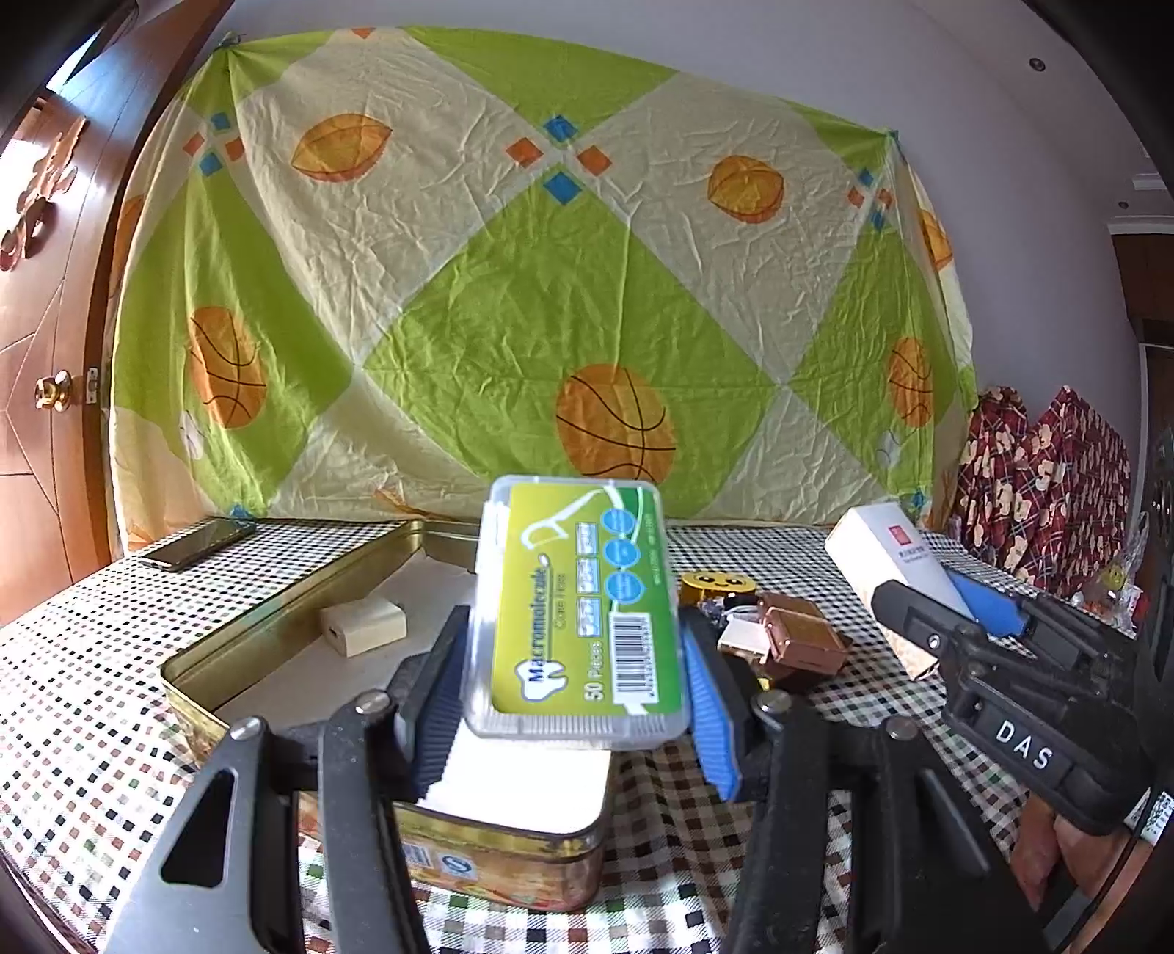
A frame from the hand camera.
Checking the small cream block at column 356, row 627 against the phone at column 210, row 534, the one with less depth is the small cream block.
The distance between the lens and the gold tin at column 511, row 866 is 4 inches.
